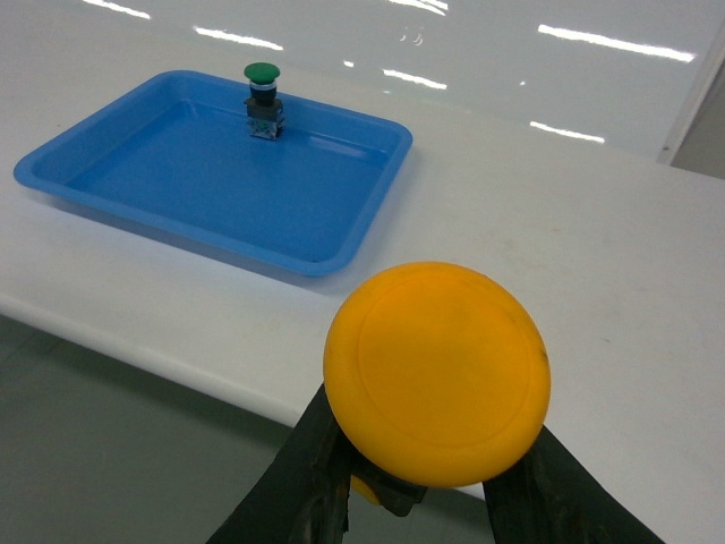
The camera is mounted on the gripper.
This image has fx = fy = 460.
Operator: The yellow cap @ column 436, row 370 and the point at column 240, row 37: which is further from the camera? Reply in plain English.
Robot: Between the yellow cap @ column 436, row 370 and the point at column 240, row 37, the more distant from the lens is the point at column 240, row 37.
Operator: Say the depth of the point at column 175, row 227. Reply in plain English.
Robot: In camera coordinates, the point at column 175, row 227 has a depth of 14.9 in.
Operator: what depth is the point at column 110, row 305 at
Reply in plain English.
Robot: From where the picture was taken, the point at column 110, row 305 is about 14.1 in away.
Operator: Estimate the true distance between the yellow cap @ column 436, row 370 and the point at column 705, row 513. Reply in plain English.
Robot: The point at column 705, row 513 lies at a distance from the yellow cap @ column 436, row 370 of about 13.4 in.
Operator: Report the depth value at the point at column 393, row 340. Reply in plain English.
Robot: The distance from the camera to the point at column 393, row 340 is 2.8 in.
